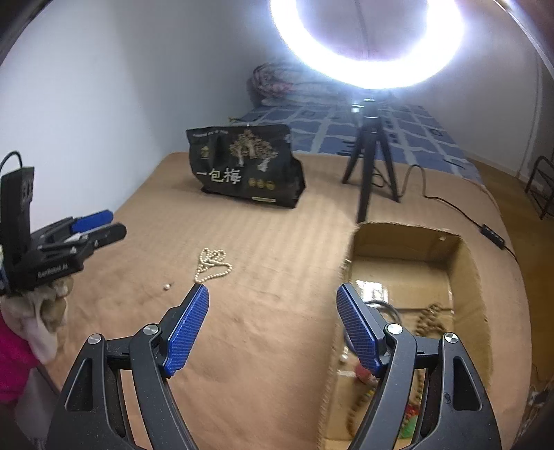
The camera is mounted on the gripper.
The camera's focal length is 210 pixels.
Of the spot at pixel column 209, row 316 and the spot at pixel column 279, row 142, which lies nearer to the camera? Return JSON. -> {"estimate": "spot at pixel column 209, row 316"}
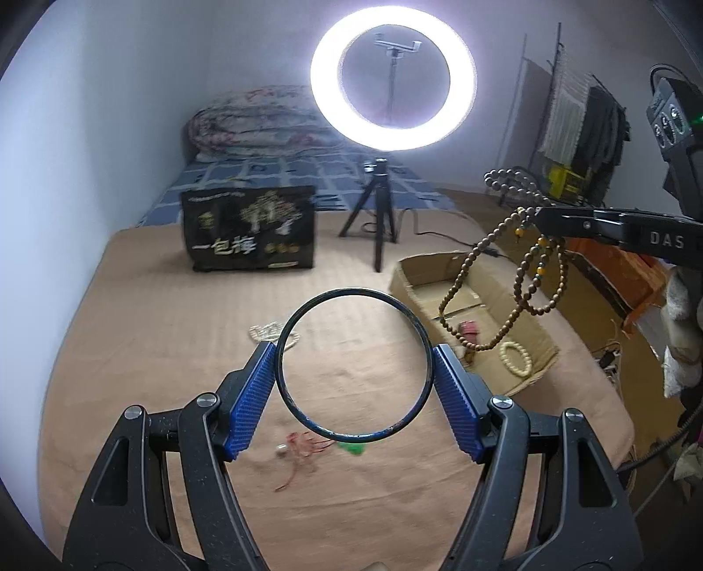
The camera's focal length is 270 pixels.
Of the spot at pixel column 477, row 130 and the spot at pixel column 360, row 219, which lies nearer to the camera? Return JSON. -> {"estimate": "spot at pixel column 360, row 219"}
